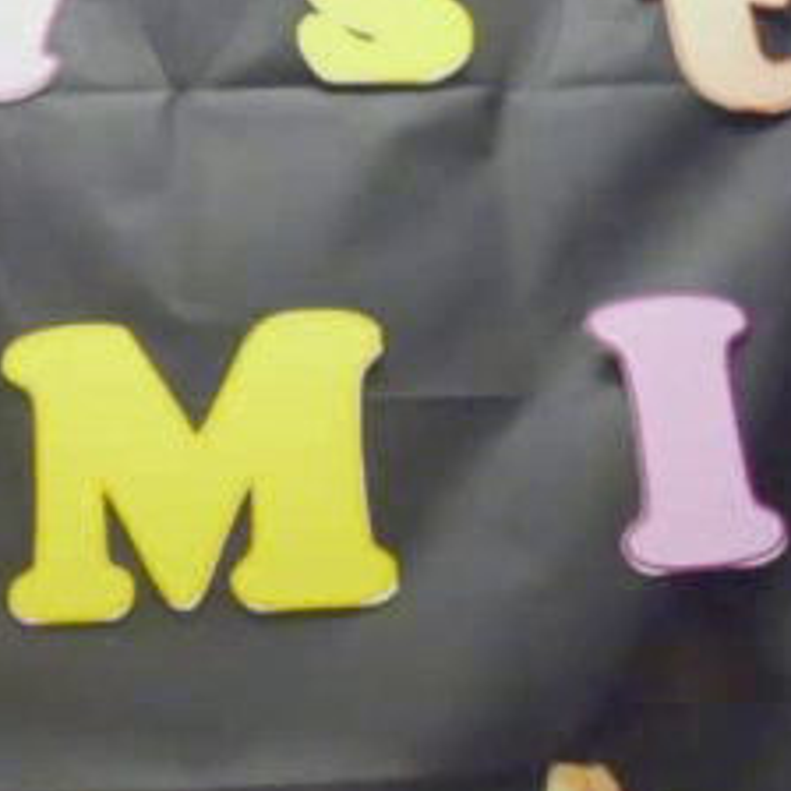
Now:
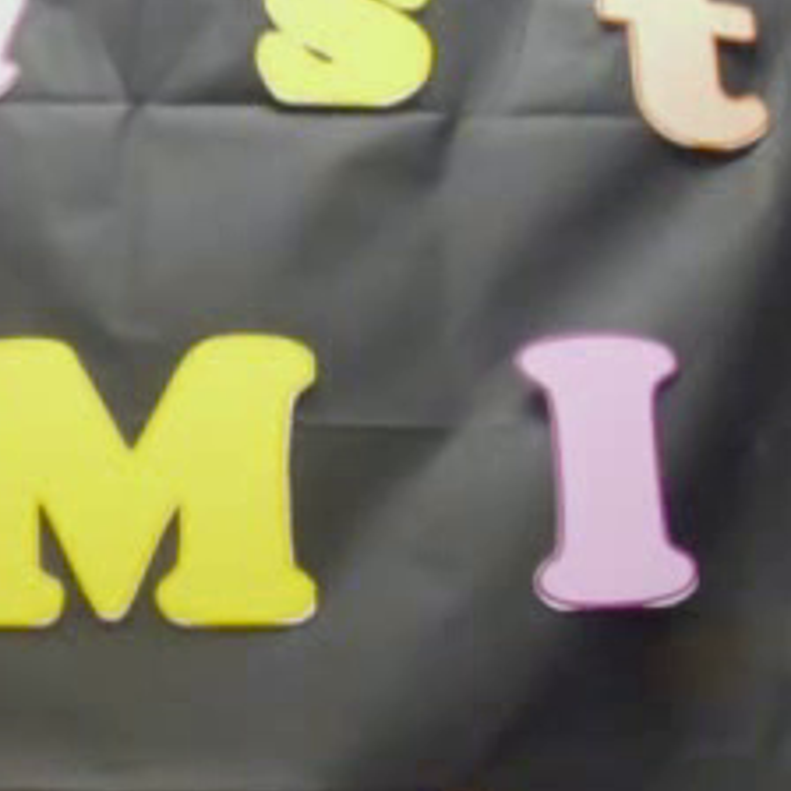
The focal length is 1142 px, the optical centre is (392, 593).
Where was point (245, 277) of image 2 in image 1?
[303, 254]
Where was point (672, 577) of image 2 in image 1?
[761, 536]
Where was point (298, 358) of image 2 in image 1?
[363, 332]
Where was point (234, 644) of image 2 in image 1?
[315, 628]
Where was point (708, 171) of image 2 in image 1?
[756, 133]
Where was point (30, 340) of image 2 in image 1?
[86, 327]
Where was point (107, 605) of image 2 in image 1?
[180, 594]
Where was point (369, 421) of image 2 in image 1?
[439, 393]
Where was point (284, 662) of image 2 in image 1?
[368, 644]
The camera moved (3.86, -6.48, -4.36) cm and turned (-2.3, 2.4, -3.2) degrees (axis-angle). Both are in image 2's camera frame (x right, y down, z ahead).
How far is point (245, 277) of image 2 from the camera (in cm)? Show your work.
In image 1: (303, 254)
Lens distortion: too large to triangulate
Estimated depth ≈ 106.5 cm
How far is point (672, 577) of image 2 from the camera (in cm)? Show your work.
In image 1: (761, 536)
Lens distortion: too large to triangulate
Estimated depth ≈ 109.3 cm
